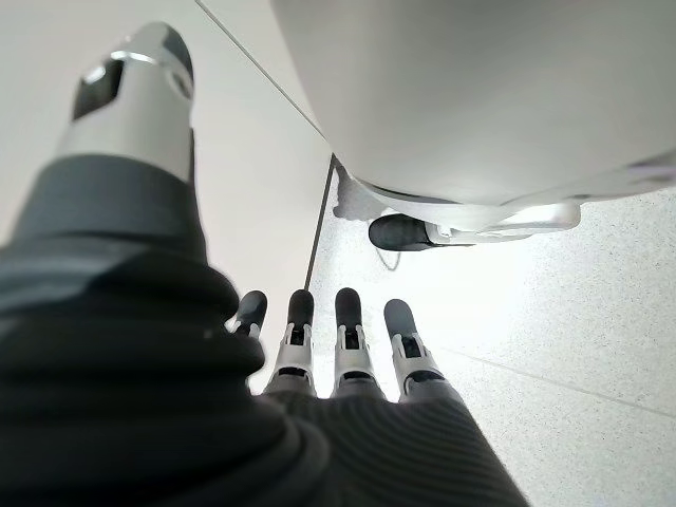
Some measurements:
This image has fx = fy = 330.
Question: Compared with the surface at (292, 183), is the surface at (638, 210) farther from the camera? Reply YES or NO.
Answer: YES

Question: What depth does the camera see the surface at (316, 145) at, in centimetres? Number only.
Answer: 46.2

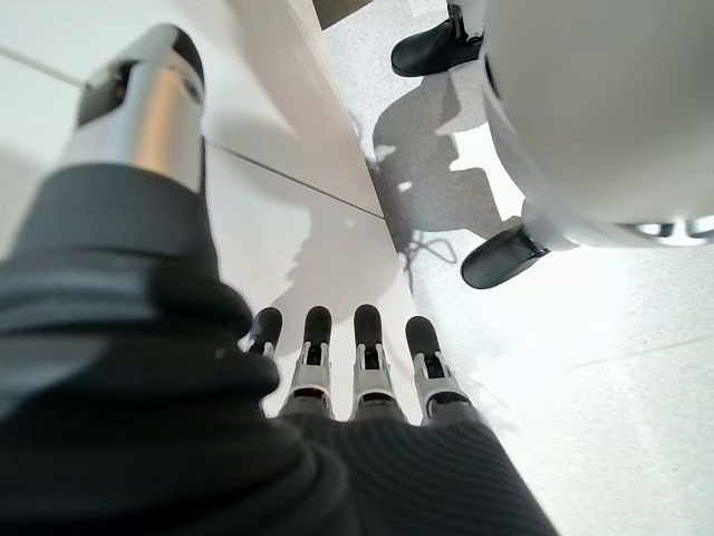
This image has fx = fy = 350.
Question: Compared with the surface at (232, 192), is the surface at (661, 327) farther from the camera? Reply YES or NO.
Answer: YES

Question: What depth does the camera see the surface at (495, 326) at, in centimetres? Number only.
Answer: 52.6

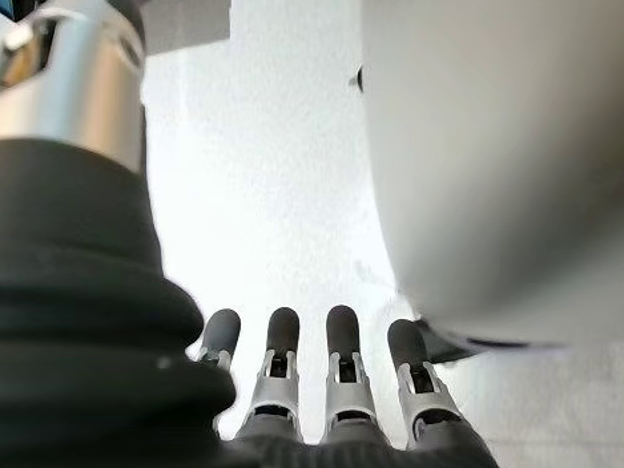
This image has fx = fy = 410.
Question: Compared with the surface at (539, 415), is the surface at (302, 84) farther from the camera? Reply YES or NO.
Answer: YES

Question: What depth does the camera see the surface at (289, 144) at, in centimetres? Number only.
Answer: 68.3

